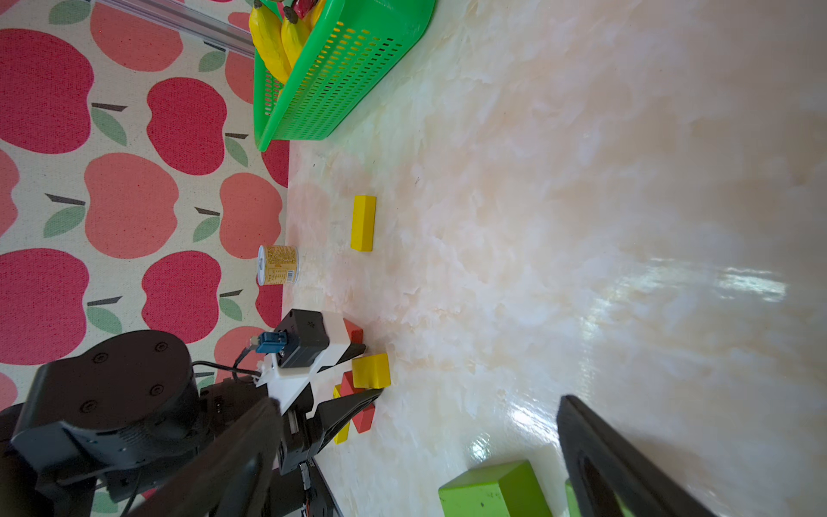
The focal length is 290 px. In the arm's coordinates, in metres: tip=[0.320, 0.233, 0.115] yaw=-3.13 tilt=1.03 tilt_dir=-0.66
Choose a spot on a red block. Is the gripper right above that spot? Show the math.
Red block: pixel (363, 421)
Spot straight below the gripper: (568, 364)
Gap right in the image ≈ -0.226 m
Gap up in the image ≈ -0.103 m
Image right, in the arm's axes = (cos(yaw), sin(yaw)) = (cos(-3.13), sin(-3.13)) = (-1.000, -0.012)
Image up, in the arm's axes = (-sin(yaw), cos(yaw)) = (0.012, -1.000)
Move = gap right × image right + gap up × image up = -0.226 × (-1.000, -0.012) + (-0.103) × (0.012, -1.000) = (0.225, 0.106) m
Target = tip + move = (0.320, 0.233) + (0.225, 0.106) = (0.545, 0.339) m
Distance to move = √(0.225² + 0.106²) = 0.249 m
Lined up (within 0.02 m)? 0.249 ≥ 0.02, so no
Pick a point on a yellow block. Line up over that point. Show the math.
Yellow block: pixel (366, 201)
Spot straight below the gripper: (568, 364)
Gap right in the image ≈ -0.215 m
Gap up in the image ≈ 0.127 m
Image right, in the arm's axes = (cos(yaw), sin(yaw)) = (cos(-3.13), sin(-3.13)) = (-1.000, -0.012)
Image up, in the arm's axes = (-sin(yaw), cos(yaw)) = (0.012, -1.000)
Move = gap right × image right + gap up × image up = -0.215 × (-1.000, -0.012) + 0.127 × (0.012, -1.000) = (0.217, -0.124) m
Target = tip + move = (0.320, 0.233) + (0.217, -0.124) = (0.537, 0.109) m
Distance to move = √(0.217² + (-0.124)²) = 0.250 m
Already lined up (within 0.02 m)? 0.250 ≥ 0.02, so no
